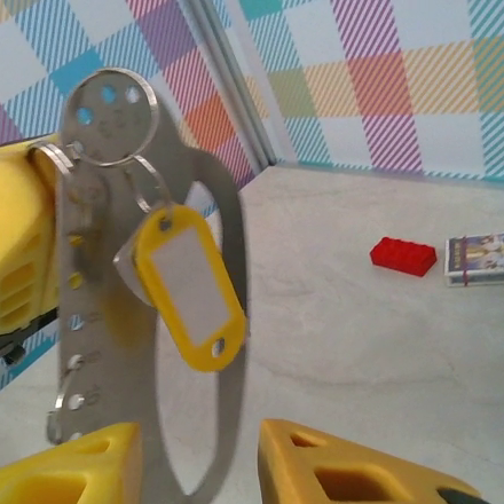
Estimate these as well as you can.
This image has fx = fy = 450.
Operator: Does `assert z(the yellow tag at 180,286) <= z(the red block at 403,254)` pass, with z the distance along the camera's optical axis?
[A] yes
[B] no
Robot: A
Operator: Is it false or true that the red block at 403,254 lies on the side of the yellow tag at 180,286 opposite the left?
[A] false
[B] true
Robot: B
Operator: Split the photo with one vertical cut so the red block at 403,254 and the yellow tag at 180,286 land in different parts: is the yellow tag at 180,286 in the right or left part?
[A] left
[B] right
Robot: A
